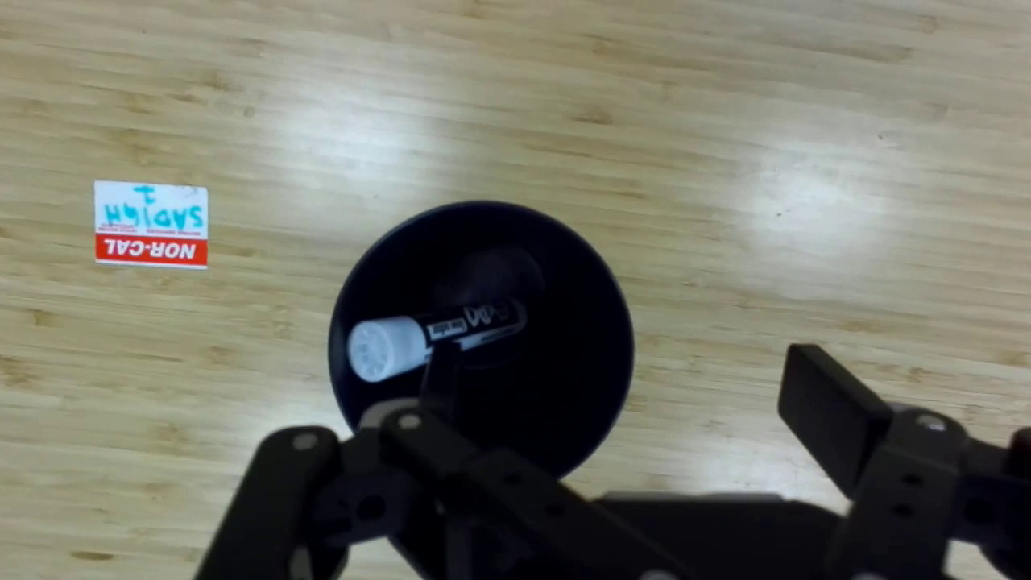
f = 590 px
1. how far apart the little sticker at [152, 225] and the marker at [450, 326]
16.8 cm
2. How far back from the lens is the marker?
20.1 cm
3. Set the gripper width for the little sticker: how wide is it?
5.1 cm
